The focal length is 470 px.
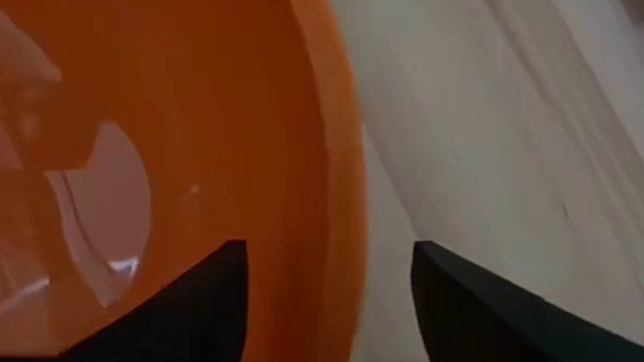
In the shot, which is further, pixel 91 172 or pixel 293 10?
pixel 91 172

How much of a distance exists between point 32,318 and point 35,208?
0.038 meters

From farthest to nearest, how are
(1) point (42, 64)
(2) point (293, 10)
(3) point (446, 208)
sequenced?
(3) point (446, 208)
(1) point (42, 64)
(2) point (293, 10)

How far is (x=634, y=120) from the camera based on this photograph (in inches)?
7.85

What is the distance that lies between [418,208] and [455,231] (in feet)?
0.055

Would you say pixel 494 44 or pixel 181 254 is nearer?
pixel 181 254

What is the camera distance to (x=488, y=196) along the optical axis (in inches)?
7.52

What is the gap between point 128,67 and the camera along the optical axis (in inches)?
6.12

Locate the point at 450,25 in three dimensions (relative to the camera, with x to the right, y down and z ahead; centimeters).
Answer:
(5.2, -6.3, 19.6)

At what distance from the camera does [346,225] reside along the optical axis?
8.7cm

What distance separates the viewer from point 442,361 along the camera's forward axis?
9.2cm

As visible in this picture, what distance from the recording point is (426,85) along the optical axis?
193 millimetres

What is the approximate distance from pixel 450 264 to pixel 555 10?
15.4 cm

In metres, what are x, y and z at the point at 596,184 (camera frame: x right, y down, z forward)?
(0.108, 0.001, 0.195)

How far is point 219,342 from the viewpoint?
0.078 metres

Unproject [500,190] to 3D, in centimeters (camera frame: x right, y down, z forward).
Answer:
(6.9, 0.4, 19.2)

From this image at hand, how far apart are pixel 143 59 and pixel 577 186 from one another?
0.170 metres

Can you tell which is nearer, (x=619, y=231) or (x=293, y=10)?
(x=293, y=10)

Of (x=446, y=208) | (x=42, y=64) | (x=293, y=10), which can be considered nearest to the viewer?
(x=293, y=10)

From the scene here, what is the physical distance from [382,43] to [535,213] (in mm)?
90

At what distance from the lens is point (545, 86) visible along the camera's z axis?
0.648 feet

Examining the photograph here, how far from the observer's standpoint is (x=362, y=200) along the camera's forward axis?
0.088 m
